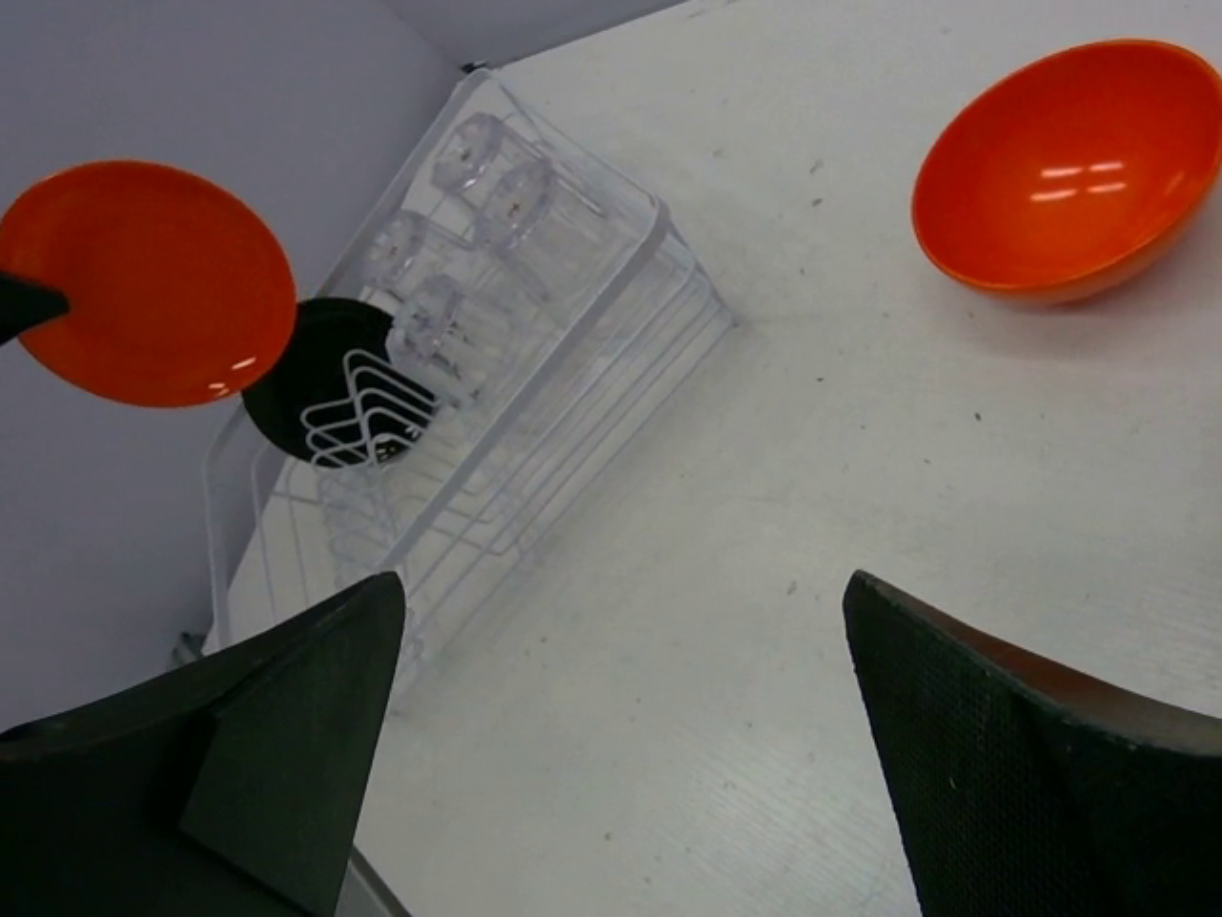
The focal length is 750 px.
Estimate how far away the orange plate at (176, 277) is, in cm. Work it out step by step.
Physical size ≈ 13.6 cm
Edge pixels: (147, 165), (147, 405)
Apparent size = 405 - 165 = 240 px
Depth = focal length · physical size / apparent size = 750 · 13.6 / 240 = 42.5 cm
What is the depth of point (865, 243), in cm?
40.9
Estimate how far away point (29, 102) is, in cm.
63.7
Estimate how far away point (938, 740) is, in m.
0.10
